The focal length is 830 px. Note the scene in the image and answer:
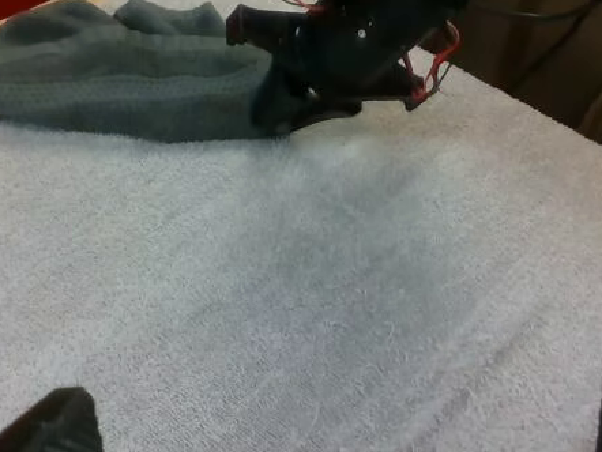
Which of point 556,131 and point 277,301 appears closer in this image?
point 277,301

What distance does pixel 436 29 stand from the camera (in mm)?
481

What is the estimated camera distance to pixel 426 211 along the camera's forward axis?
22.89 inches

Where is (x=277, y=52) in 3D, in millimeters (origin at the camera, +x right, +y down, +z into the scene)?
(-15, -111, 534)

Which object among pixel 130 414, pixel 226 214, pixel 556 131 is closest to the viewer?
pixel 130 414

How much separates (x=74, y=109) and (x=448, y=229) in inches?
10.65

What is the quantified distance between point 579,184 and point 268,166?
233 mm

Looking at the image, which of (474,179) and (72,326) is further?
(474,179)

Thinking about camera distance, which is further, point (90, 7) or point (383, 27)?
point (90, 7)

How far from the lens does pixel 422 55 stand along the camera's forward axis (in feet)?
2.313

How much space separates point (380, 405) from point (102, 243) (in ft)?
0.654

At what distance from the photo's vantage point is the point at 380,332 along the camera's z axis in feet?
1.638

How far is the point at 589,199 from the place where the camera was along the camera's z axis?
611mm

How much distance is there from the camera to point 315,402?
0.459 metres

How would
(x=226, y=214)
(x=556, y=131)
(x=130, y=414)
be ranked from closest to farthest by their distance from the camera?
(x=130, y=414), (x=226, y=214), (x=556, y=131)

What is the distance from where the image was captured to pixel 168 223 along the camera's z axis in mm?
540

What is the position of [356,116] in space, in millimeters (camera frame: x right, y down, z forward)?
(43, -86, 648)

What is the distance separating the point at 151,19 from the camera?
648 mm

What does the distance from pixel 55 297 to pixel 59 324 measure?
0.067 ft

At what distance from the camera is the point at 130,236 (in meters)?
0.528

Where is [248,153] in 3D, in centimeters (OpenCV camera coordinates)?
(-3.8, -5.3, 60.0)

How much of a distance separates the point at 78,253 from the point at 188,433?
0.143 metres

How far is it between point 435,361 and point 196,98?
10.08 inches
